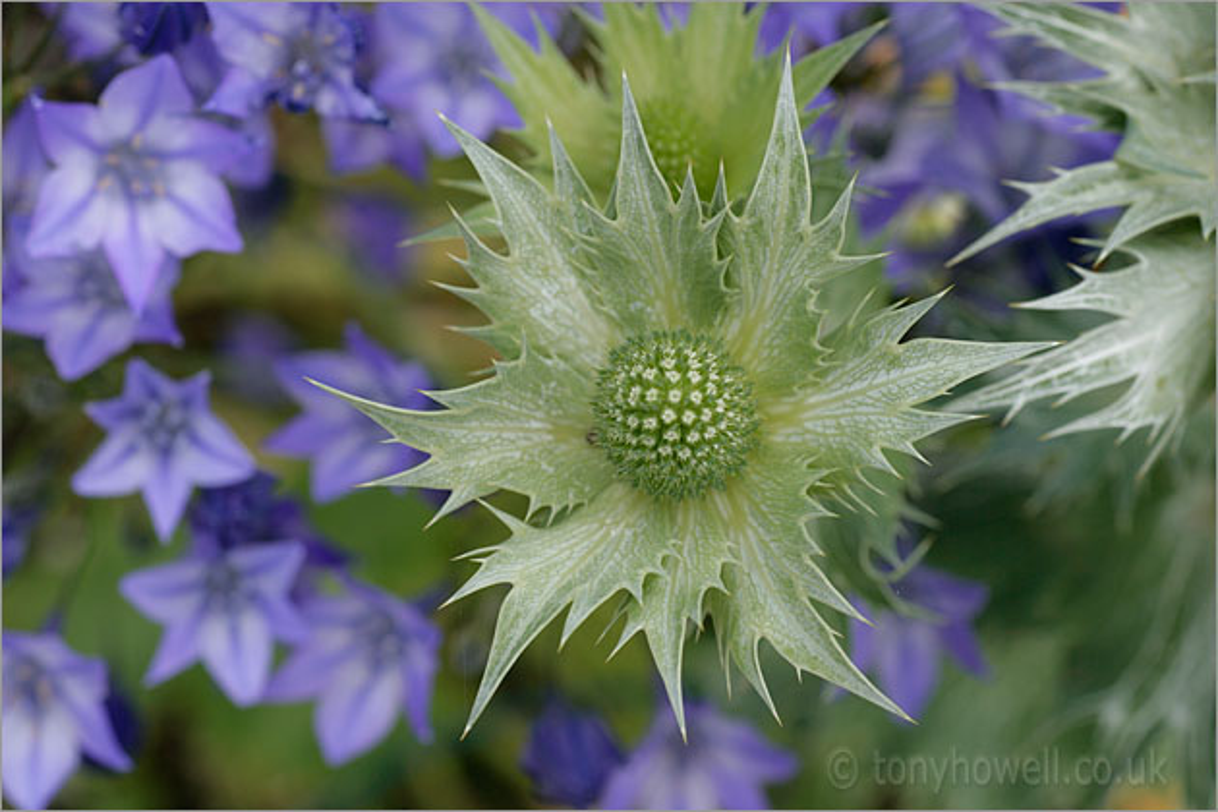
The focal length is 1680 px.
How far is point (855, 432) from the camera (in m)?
0.24
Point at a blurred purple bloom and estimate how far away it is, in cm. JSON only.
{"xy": [134, 178], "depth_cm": 29.0}
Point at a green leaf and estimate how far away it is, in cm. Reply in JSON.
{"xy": [505, 437], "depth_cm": 24.1}
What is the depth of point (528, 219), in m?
0.24
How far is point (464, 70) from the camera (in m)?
0.31
